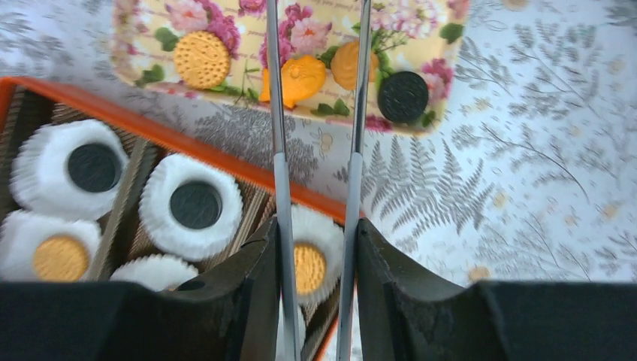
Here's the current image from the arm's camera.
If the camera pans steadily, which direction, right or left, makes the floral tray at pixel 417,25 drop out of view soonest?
Left.

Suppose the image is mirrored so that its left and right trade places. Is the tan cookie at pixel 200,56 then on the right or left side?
Right.

